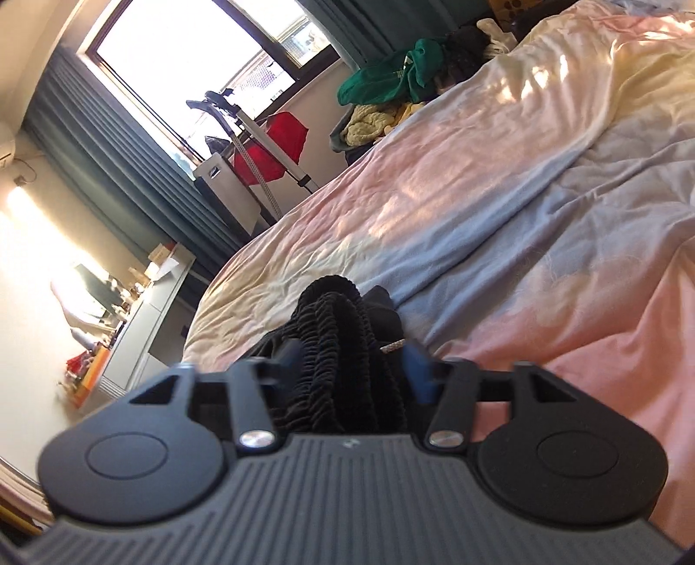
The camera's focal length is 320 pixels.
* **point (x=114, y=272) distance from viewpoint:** 165 cm
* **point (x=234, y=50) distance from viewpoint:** 150 cm
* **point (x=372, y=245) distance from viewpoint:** 46 cm
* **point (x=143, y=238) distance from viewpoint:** 185 cm
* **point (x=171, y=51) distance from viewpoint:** 143 cm
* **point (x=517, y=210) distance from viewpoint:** 30 cm
